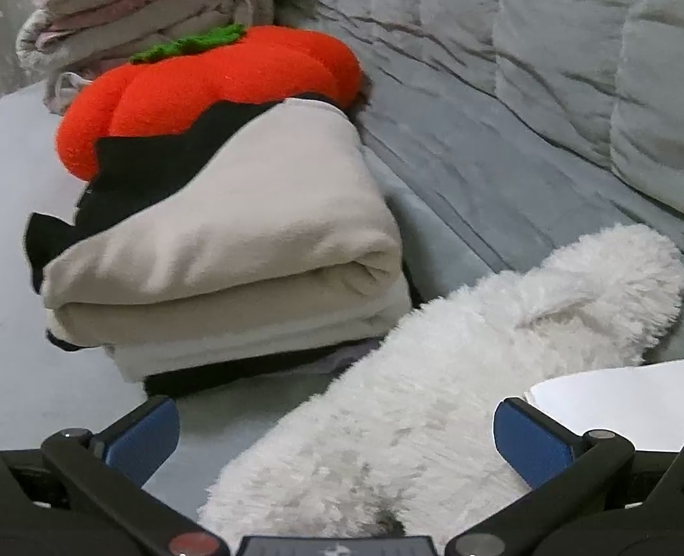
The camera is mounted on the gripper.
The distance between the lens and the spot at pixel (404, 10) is 50cm.
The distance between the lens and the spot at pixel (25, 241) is 21cm.
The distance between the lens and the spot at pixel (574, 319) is 20cm.
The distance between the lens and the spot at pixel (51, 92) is 84cm.
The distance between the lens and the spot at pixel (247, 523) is 19cm.
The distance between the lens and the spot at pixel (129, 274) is 22cm.
